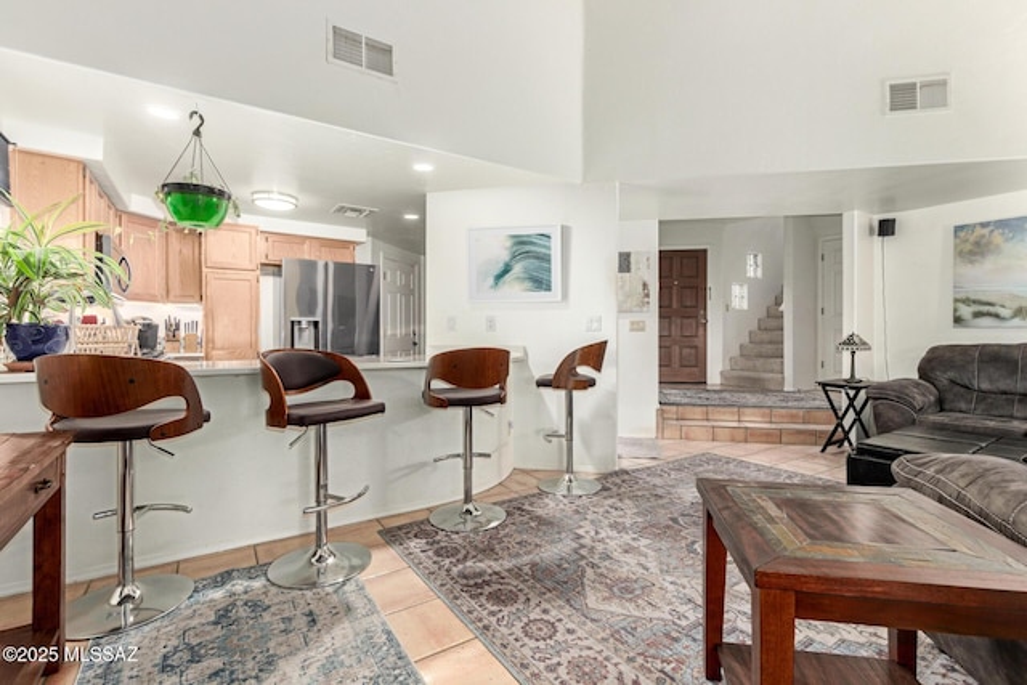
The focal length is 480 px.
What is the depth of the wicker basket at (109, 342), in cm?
207.8
